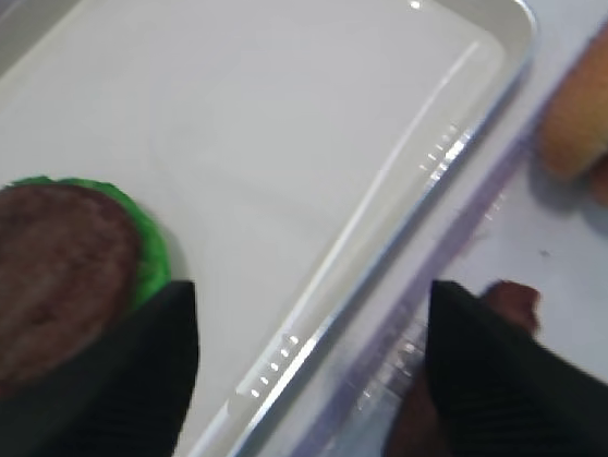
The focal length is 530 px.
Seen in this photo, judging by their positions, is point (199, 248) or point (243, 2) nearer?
point (199, 248)

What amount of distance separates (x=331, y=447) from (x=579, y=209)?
172 mm

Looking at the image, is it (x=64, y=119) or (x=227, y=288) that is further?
(x=64, y=119)

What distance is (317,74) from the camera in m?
0.30

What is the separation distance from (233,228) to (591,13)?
240mm

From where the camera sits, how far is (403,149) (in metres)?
0.28

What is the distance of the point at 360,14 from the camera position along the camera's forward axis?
30.8 cm

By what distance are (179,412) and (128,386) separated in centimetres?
3.2

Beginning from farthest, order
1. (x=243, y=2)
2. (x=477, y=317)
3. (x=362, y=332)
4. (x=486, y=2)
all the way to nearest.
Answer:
(x=243, y=2) > (x=486, y=2) > (x=362, y=332) > (x=477, y=317)

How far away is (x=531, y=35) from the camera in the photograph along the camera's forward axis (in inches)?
10.73

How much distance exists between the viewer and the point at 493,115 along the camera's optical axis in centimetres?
28.1

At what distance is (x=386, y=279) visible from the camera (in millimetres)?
271

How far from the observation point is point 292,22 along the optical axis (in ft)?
1.02

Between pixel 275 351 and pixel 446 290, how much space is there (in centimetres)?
16.5

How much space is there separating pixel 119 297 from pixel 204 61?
0.15 metres

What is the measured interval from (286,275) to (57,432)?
21.0 cm

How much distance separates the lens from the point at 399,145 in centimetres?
28.6

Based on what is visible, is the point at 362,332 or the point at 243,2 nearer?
the point at 362,332

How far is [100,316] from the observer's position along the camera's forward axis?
9.15 inches

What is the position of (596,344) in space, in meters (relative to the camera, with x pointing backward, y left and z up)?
(-0.258, -0.141, -0.055)

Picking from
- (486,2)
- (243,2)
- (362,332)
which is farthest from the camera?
(243,2)

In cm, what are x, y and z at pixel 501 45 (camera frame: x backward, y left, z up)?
(-29.5, -11.1, 10.3)

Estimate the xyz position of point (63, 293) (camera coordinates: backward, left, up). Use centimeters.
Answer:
(-23.4, 10.3, -2.8)
